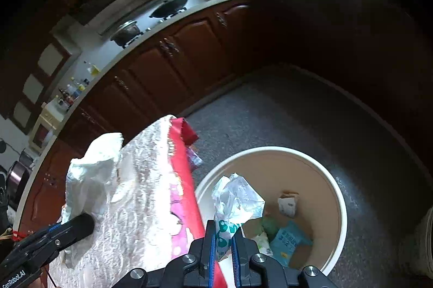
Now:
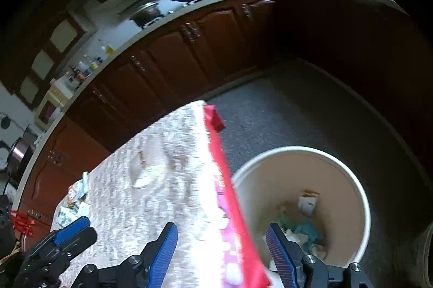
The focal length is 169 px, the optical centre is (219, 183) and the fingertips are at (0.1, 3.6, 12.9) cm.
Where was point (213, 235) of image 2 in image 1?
[163, 240]
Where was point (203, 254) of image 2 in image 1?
[153, 257]
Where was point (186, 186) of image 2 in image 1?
[147, 197]
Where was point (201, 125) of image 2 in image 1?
[164, 139]
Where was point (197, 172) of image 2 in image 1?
[155, 184]
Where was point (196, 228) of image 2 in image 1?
[150, 234]
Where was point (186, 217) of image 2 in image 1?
[144, 225]
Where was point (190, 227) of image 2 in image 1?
[146, 234]
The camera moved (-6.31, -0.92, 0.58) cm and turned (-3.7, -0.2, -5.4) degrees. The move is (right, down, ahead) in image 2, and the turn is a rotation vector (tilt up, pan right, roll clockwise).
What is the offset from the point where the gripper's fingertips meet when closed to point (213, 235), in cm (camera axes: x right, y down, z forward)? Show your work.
Same point in image 1: (163, 240)
Lens distortion: too large to triangulate
Depth by eye ≈ 18.3 cm
Right of the camera = (x - centre x) · depth / focal length = (213 - 219) · 18.3 / 169 = -0.6 cm
Down from the camera = (y - centre y) · depth / focal length = (235 - 183) · 18.3 / 169 = 5.6 cm
Offset = (right, down, depth) - fingertips = (-0.6, 5.6, 18.3) - (0.1, 3.6, 12.9) = (-0.7, 2.0, 5.4) cm
Between the fingers? no
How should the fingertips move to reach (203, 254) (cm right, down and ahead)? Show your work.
Same point in image 1: (153, 257)
Lens distortion: too large to triangulate
Depth by eye ≈ 16.7 cm
Right of the camera ≈ -1.7 cm
Down from the camera ≈ 7.5 cm
Offset = (right, down, depth) - fingertips = (-1.7, 7.5, 16.7) - (0.1, 3.6, 12.9) = (-1.8, 3.9, 3.8) cm
Between the fingers? no
